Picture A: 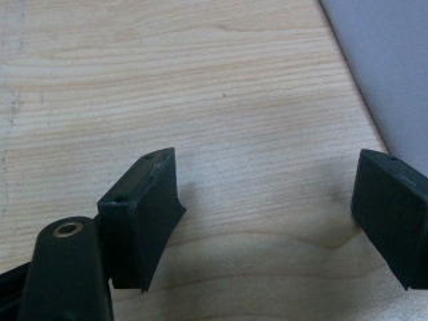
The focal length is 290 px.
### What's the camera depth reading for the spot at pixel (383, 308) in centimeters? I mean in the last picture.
~8.9 centimeters

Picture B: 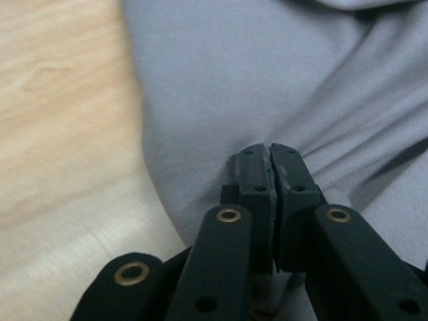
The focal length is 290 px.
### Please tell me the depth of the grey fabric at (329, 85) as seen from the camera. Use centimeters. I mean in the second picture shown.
~11.2 centimeters

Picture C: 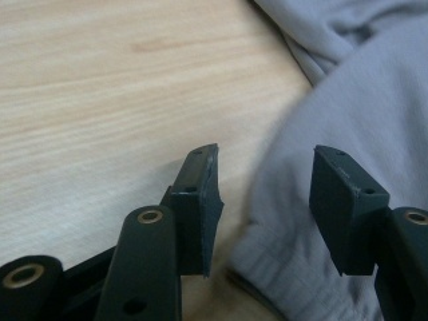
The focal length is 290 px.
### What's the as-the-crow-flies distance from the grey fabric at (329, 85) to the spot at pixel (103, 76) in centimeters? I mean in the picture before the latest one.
~10.2 centimeters

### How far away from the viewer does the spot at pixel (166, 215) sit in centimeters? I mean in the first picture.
~8.3 centimeters

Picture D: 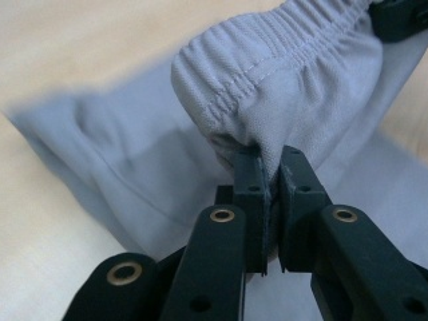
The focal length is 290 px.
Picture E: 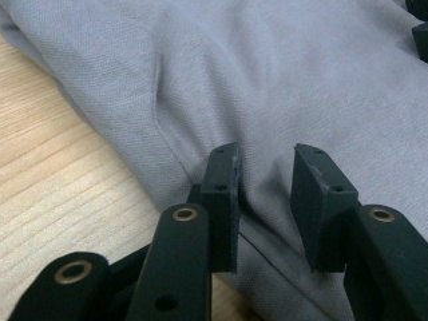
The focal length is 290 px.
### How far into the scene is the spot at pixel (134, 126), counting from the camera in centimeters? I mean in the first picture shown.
~12.6 centimeters

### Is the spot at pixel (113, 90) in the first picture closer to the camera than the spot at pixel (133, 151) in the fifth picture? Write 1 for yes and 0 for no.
0

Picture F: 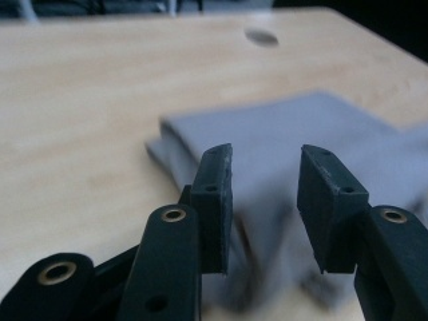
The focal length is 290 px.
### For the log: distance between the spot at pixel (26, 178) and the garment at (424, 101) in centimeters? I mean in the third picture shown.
~16.5 centimeters

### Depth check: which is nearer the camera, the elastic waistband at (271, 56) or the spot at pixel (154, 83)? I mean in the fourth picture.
the elastic waistband at (271, 56)

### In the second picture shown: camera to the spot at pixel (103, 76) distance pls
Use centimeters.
~14.1 centimeters

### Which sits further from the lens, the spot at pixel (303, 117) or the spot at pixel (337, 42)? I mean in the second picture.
the spot at pixel (337, 42)

